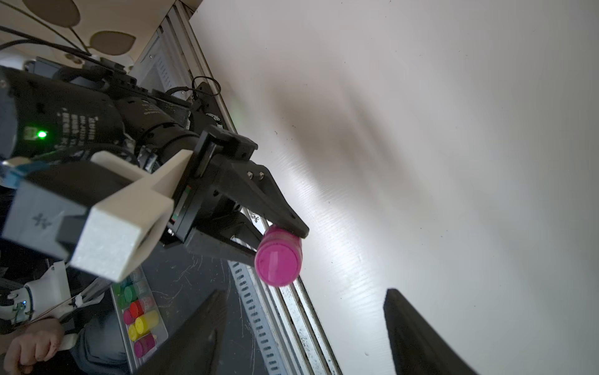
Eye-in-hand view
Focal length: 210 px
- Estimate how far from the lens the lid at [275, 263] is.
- About 14.6 centimetres.
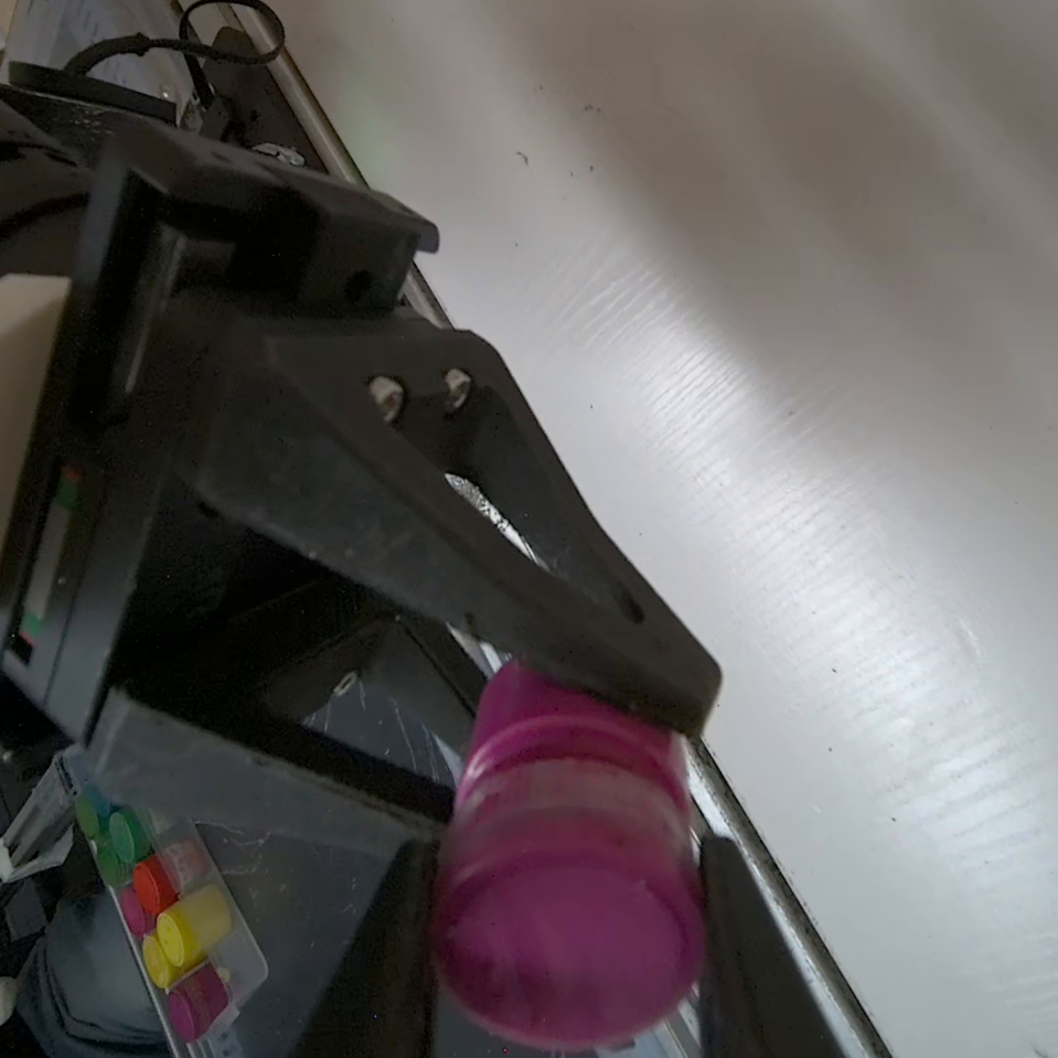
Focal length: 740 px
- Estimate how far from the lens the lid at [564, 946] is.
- About 8.3 centimetres.
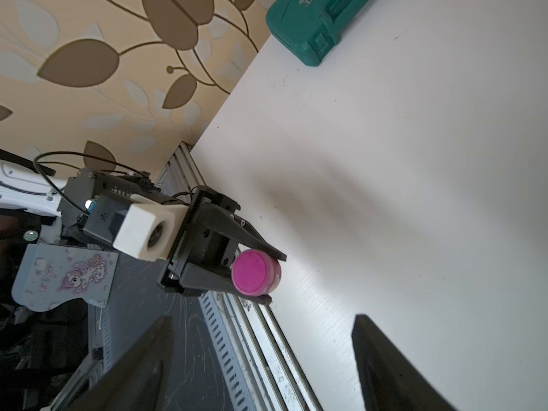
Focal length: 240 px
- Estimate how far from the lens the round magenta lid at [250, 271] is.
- About 18.7 centimetres.
